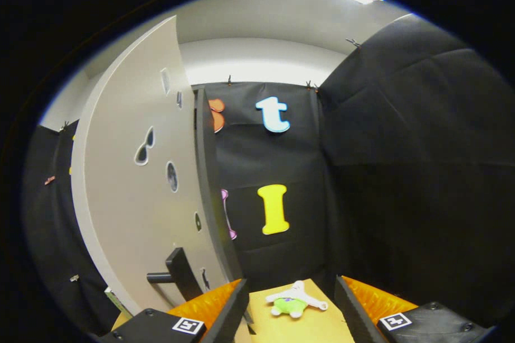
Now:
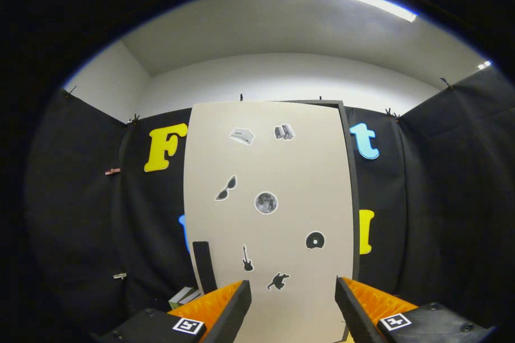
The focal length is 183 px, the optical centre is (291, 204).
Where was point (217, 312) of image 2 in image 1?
on the gripper
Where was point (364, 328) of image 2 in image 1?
on the gripper
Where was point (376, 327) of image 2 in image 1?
on the gripper
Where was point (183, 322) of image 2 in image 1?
on the gripper
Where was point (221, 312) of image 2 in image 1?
on the gripper
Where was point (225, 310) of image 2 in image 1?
on the gripper
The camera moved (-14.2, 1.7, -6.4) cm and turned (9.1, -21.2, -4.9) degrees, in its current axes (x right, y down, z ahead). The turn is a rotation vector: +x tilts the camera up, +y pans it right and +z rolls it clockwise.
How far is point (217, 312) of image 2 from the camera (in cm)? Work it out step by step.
In image 1: it moves with the camera, so can't triangulate
Estimated depth ≈ 8.8 cm
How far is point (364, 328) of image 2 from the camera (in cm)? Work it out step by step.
In image 1: it moves with the camera, so can't triangulate
Estimated depth ≈ 7.0 cm
